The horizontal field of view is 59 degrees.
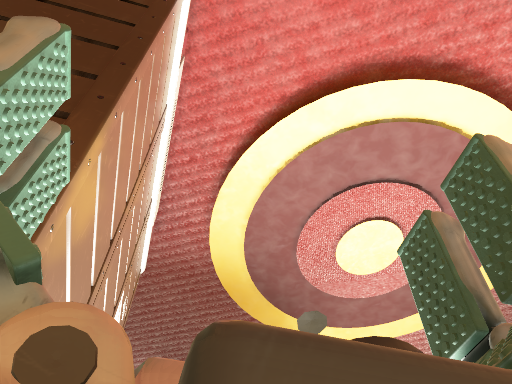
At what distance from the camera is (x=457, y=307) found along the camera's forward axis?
0.120 metres

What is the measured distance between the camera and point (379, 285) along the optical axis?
1.365 m

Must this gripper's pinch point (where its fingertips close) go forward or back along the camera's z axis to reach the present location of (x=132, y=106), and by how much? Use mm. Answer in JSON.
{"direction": "forward", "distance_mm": 374}

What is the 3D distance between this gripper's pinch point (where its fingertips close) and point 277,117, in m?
0.957

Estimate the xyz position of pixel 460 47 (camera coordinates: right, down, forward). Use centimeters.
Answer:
(43.8, -30.9, 95.8)

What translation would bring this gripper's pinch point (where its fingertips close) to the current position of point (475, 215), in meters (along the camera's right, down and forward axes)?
(0.057, 0.017, -0.016)

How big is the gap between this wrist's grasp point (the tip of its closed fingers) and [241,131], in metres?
0.979

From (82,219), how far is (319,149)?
29.99 inches

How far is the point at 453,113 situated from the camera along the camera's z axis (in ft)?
3.333

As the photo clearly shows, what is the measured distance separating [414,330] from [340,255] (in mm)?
486

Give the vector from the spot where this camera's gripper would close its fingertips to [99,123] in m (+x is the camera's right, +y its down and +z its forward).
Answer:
(-0.134, -0.047, 0.242)

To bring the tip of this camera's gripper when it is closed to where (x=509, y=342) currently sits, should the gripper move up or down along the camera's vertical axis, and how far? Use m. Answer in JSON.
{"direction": "down", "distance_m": 0.036}

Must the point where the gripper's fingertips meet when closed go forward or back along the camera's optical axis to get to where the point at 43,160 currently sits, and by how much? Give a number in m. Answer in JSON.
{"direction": "back", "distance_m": 0.019}

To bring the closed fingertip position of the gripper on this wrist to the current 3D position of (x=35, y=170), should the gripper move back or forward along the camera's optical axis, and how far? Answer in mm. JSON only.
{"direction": "back", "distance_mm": 23}

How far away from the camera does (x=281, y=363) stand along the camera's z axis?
0.092ft

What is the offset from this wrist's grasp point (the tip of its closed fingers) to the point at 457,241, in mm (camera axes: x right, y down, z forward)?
(59, 26, 0)

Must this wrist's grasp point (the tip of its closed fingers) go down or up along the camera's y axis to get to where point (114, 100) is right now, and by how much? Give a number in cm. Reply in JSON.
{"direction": "up", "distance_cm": 7.3}

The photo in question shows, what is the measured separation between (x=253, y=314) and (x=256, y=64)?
0.857 m

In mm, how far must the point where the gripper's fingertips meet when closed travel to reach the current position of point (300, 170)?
989

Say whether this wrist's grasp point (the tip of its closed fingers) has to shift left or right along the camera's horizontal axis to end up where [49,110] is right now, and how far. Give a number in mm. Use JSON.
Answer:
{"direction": "left", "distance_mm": 53}
